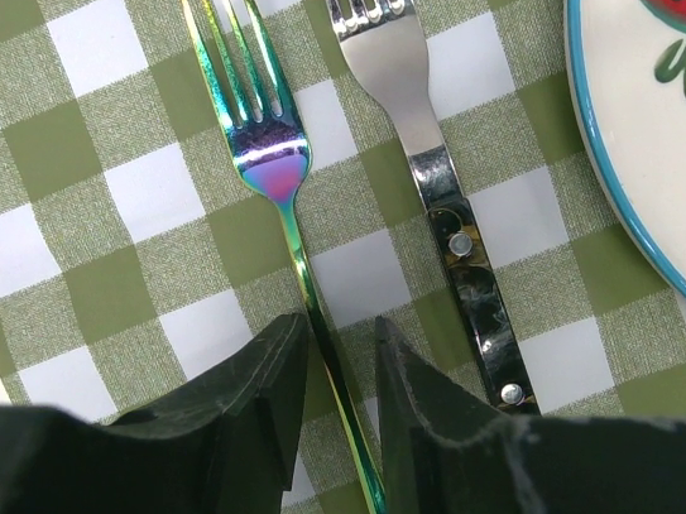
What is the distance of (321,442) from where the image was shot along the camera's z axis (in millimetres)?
155

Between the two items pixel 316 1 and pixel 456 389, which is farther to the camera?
pixel 316 1

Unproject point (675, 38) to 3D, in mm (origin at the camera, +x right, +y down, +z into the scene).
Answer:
(91, -60, 134)

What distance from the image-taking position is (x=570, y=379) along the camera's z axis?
14.9 centimetres

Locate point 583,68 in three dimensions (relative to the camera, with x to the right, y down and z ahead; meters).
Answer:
(0.060, -0.047, 0.122)

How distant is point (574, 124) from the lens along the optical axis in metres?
0.143

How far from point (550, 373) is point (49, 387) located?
158mm

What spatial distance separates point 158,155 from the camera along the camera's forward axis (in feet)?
0.498

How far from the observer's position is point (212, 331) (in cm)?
15.4

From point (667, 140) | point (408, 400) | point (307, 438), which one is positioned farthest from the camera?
point (307, 438)

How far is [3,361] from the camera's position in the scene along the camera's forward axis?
0.158 meters

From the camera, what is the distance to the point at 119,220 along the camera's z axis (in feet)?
0.504

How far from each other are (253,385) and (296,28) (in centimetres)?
10.8

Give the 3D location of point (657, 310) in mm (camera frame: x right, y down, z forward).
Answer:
(95, 16, 145)

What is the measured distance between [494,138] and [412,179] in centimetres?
2.7

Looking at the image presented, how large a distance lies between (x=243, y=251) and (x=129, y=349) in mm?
48

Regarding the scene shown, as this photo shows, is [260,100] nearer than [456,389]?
No

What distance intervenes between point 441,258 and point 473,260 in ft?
0.033

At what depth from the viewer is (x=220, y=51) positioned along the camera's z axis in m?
0.148

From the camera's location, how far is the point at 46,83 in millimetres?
153

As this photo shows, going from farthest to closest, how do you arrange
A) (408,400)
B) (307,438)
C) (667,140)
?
(307,438)
(667,140)
(408,400)

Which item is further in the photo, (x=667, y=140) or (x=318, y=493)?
(x=318, y=493)

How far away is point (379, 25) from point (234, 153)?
0.056m
